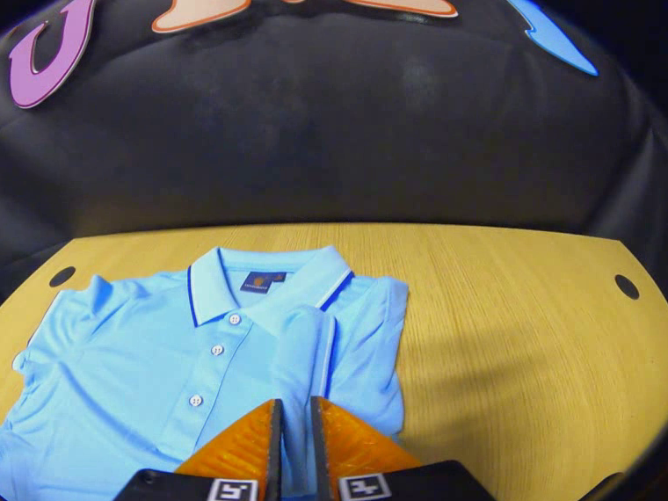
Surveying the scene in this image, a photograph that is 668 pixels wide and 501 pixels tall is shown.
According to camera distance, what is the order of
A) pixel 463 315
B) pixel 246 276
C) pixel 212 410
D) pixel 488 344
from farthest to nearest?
1. pixel 246 276
2. pixel 463 315
3. pixel 488 344
4. pixel 212 410

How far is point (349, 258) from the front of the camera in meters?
0.30

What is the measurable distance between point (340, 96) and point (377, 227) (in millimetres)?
187

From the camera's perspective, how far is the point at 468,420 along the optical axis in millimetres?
142

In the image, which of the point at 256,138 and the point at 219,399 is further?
the point at 256,138

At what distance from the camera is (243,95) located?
10.22 inches

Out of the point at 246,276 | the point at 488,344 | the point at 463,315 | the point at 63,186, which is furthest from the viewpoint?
the point at 63,186

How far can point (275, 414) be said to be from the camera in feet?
0.37

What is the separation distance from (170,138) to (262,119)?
0.12 m

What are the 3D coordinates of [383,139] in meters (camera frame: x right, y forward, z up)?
(0.060, 0.298, 0.145)

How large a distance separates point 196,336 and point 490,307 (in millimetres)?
266

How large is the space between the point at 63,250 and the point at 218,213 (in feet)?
1.22

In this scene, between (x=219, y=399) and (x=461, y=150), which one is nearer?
(x=219, y=399)

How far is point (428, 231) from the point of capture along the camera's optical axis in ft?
1.14

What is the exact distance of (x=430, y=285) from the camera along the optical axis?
0.859ft

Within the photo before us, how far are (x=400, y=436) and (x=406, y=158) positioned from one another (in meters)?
0.31

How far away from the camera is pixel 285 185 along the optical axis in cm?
33.7

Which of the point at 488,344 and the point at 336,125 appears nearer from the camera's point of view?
the point at 488,344

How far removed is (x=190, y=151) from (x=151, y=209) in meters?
0.13

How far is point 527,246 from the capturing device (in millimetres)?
317

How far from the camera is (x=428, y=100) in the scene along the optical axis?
26.4 centimetres

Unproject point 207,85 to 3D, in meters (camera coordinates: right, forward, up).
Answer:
(-0.132, 0.246, 0.220)

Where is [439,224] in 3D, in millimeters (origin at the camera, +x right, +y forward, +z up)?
(145, 368, 42)
